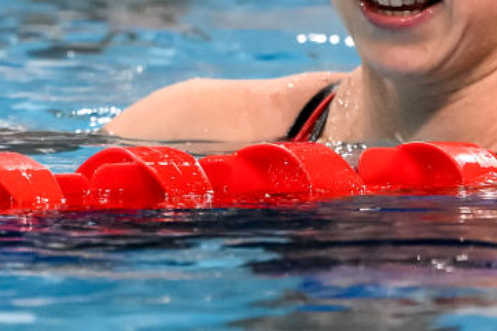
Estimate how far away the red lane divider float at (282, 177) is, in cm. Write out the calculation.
Edges: (207, 176), (354, 170)
Physical size ≈ 25.5 cm
Size in pixels = sqrt((354 - 207)^2 + (176 - 170)^2) = 147 px
Focal length ≈ 3610 px
Depth = focal length * physical size / size in pixels = 3610 * 25.5 / 147 = 626.2 cm
